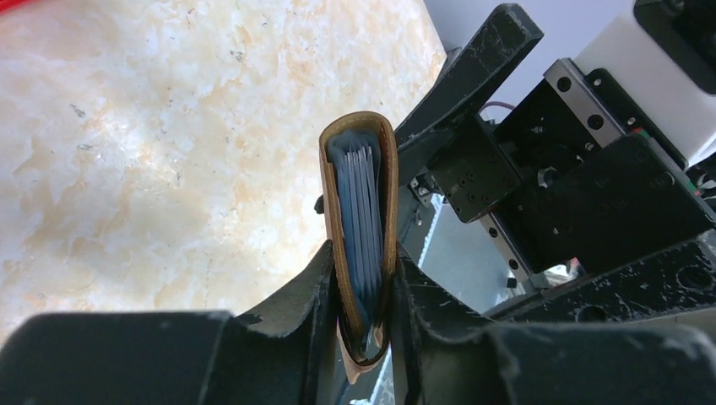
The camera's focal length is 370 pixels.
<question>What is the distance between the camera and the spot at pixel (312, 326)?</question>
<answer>Approximately 76 mm</answer>
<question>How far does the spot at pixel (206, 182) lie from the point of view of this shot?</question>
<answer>Approximately 326 mm</answer>
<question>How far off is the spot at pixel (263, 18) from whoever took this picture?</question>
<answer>Approximately 389 mm</answer>
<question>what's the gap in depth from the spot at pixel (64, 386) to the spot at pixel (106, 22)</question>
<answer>Approximately 242 mm</answer>
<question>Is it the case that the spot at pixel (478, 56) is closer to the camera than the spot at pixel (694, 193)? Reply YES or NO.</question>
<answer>NO</answer>
